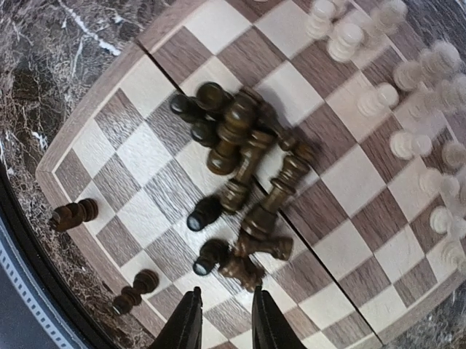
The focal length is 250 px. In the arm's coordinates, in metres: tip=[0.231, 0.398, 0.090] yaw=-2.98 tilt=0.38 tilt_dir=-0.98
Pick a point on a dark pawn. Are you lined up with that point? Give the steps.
Dark pawn: at (207, 210)
Spot straight below the gripper: (238, 262)
Error right in the image ≈ -0.017 m
Error up in the image ≈ 0.029 m
Image right, in the arm's axes = (cos(yaw), sin(yaw)) = (cos(-2.98), sin(-2.98)) = (-0.987, -0.161)
Image up, in the arm's axes = (-sin(yaw), cos(yaw)) = (0.161, -0.987)
Move = error right · image right + error up · image up = -0.017 · (-0.987, -0.161) + 0.029 · (0.161, -0.987) = (0.021, -0.026) m
New position = tip + move = (0.231, 0.398) + (0.021, -0.026) = (0.252, 0.372) m
Distance to move = √(0.021² + (-0.026)²) = 0.033 m
Lined up (within 0.02 m)? 0.033 ≥ 0.02, so no
